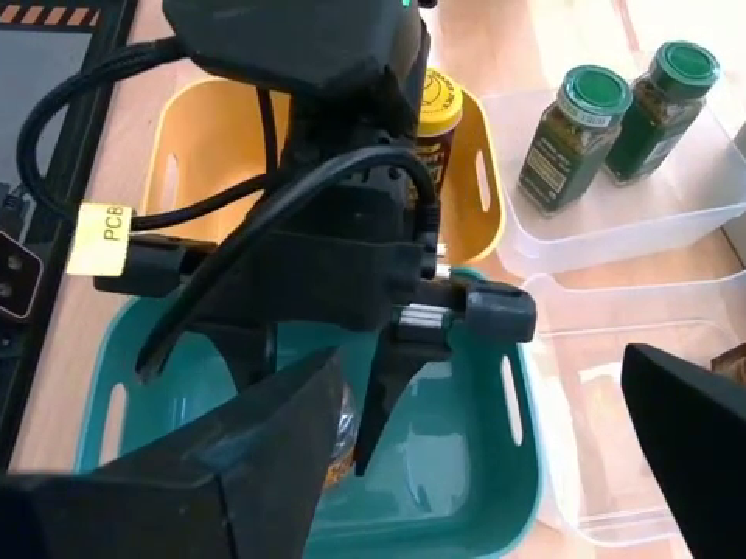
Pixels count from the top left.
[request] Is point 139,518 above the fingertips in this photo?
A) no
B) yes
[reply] A
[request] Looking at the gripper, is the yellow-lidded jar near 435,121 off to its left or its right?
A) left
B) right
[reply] A
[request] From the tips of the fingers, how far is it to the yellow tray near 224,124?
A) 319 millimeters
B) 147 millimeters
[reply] A
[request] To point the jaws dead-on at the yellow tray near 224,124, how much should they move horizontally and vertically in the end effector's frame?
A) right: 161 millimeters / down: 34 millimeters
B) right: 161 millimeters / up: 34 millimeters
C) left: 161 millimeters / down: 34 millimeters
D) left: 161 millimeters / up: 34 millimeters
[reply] D
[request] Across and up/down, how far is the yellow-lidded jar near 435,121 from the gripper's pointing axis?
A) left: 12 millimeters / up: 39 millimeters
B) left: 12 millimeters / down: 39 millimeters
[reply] A
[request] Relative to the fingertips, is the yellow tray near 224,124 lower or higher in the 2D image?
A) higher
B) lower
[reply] A
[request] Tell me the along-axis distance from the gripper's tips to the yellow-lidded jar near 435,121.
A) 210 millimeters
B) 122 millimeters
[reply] A
